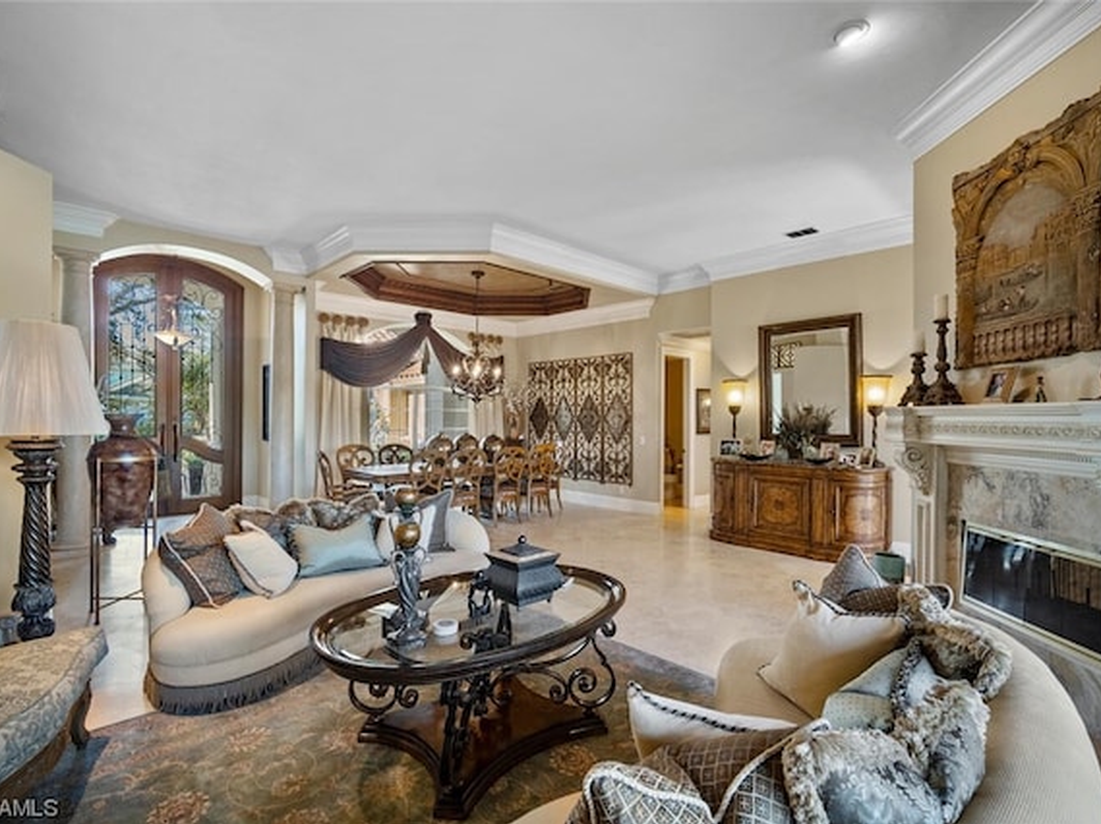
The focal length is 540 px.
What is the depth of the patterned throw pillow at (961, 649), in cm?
139.2
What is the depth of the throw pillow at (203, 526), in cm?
289.3
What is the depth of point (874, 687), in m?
1.385
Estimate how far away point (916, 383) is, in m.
3.309
